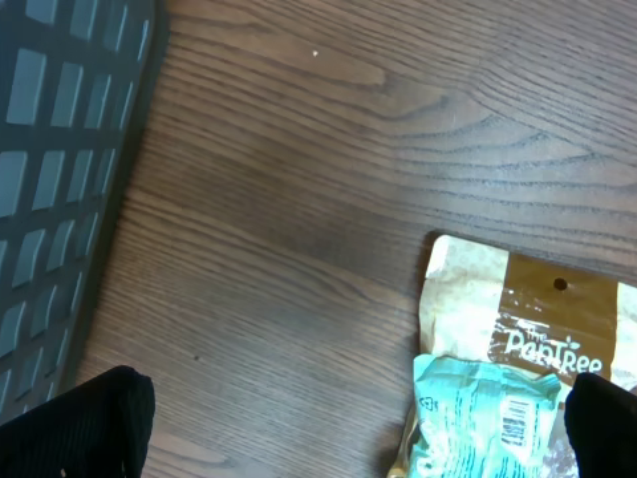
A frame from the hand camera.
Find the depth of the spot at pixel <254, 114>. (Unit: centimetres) approx. 26.9 centimetres
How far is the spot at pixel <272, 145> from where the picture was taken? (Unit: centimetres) approx. 27.1 centimetres
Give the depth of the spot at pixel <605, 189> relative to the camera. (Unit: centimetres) approx. 24.5 centimetres
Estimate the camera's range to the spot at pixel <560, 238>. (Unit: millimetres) approx. 254 millimetres
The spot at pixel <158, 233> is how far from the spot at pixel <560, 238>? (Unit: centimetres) approx. 25.6 centimetres
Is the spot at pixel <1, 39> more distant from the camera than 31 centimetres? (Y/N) N
